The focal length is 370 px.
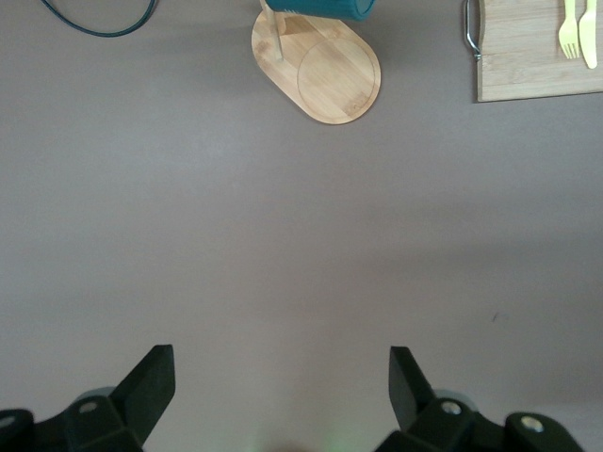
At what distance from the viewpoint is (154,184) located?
2.007ft

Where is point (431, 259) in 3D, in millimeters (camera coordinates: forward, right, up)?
(613, 214, -49)

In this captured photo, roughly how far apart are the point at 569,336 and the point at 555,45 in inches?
18.68

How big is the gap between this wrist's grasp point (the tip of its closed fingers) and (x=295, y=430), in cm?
59.9

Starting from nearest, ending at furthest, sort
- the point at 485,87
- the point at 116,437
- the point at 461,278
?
the point at 116,437 → the point at 485,87 → the point at 461,278

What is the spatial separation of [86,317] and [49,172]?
26.2cm

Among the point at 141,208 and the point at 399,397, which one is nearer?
the point at 399,397

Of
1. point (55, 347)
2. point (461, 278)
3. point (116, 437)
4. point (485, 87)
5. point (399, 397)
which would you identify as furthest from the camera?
point (55, 347)

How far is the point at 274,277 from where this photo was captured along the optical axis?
0.630 metres

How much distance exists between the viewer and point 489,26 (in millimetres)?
538

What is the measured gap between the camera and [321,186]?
602 millimetres

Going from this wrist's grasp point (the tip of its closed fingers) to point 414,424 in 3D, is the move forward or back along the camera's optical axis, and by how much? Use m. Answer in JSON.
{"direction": "back", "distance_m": 0.066}

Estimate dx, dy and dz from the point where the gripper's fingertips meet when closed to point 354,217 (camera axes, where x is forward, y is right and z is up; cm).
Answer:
(44.3, 9.4, 8.4)

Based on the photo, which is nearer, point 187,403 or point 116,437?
point 116,437

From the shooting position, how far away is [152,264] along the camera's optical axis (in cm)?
63.5

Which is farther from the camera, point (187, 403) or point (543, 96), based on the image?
point (187, 403)

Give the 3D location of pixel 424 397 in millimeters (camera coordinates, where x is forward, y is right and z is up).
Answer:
(115, 38, -53)

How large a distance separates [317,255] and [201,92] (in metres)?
0.327

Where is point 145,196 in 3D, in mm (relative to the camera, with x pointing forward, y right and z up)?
(616, -269, 57)

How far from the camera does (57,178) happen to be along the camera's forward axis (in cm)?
61.7

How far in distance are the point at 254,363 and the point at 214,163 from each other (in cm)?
35.9

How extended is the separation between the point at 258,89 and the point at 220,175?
15.1 cm

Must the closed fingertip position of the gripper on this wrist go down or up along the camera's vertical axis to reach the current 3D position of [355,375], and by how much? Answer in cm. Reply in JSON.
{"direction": "down", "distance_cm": 19.8}

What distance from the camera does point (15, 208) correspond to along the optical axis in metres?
0.628

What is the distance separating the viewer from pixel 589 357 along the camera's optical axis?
2.066ft

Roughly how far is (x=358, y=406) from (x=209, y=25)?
69.4 cm

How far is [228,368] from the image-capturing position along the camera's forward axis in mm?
661
